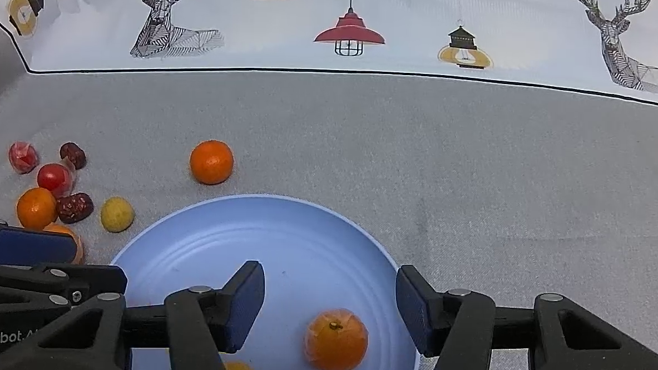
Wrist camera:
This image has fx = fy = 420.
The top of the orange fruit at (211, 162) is 2 centimetres above the table.
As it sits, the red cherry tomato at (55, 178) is 3 centimetres tall.
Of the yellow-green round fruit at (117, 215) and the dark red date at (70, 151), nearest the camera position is the yellow-green round fruit.
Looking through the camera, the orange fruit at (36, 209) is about 28 centimetres away.
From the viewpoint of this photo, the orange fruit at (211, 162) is 32 centimetres away.
